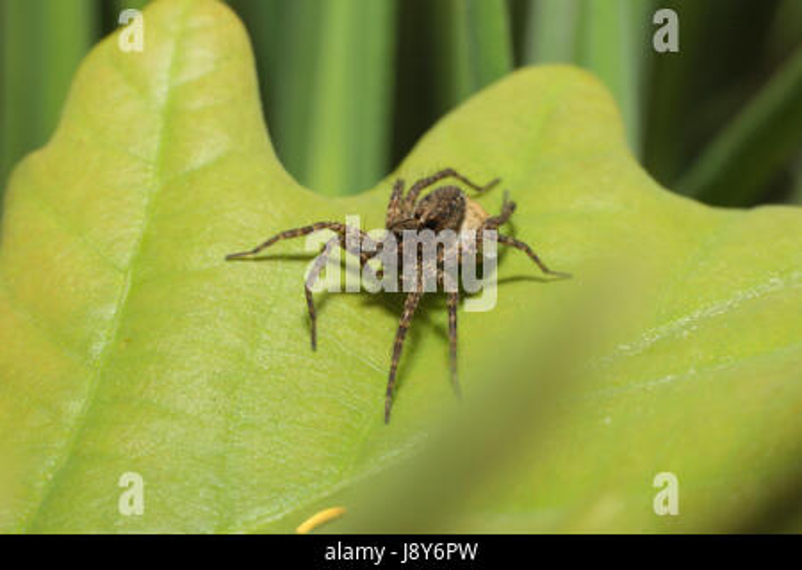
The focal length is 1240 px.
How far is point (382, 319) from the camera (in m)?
0.062
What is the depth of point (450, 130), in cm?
6.8
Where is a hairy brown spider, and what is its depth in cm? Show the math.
Pixel: (412, 218)
Edge pixels: (309, 293), (512, 207)
Span in pixels = sqrt((512 - 309)^2 + (293 - 207)^2) = 220 px
Physical span ≈ 1.2 cm
Distance from the camera = focal length * physical span / span in pixels = 1240 * 1.2 / 220 = 6.8 cm
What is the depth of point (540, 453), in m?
0.052
